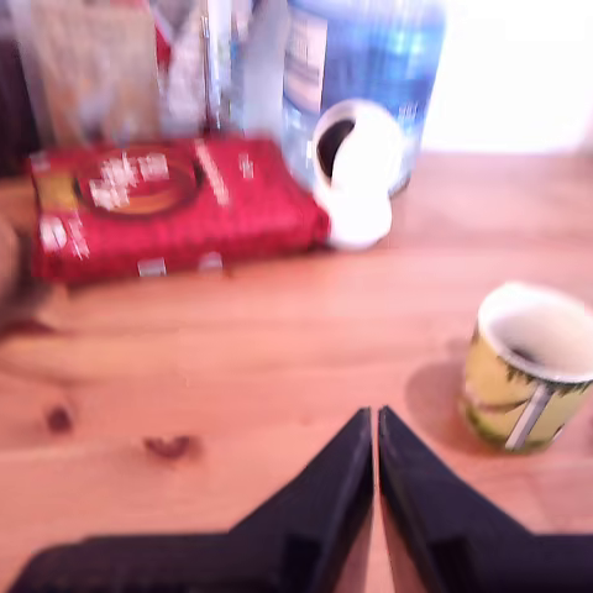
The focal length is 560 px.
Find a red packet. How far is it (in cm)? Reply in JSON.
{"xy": [162, 209], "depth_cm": 45.3}
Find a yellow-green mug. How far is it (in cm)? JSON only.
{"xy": [540, 346], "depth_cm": 38.6}
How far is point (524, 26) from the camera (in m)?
0.64
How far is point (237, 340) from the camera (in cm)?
41.1
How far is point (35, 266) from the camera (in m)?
0.41
